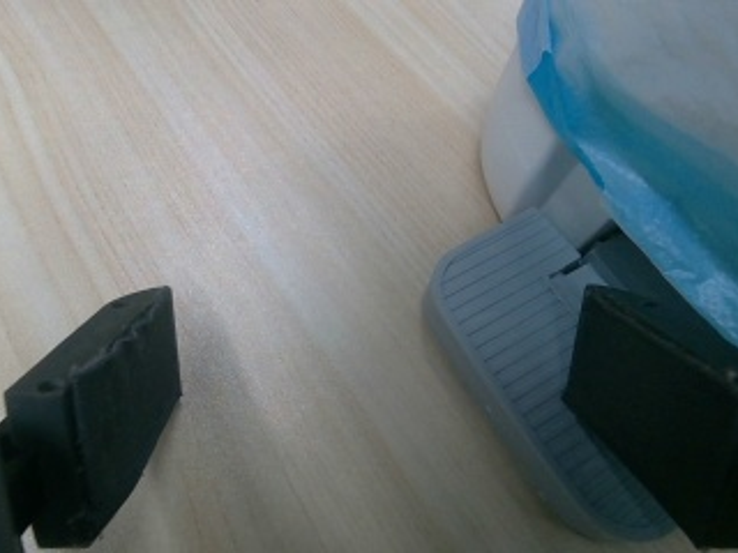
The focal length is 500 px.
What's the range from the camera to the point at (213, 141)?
Approximately 13.7cm.
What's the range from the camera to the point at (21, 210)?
Approximately 11.5cm.
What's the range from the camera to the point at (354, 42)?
Approximately 17.1cm.
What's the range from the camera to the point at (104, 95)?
Approximately 13.7cm.
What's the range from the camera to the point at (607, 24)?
Approximately 8.6cm.
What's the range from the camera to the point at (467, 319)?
Approximately 9.9cm.
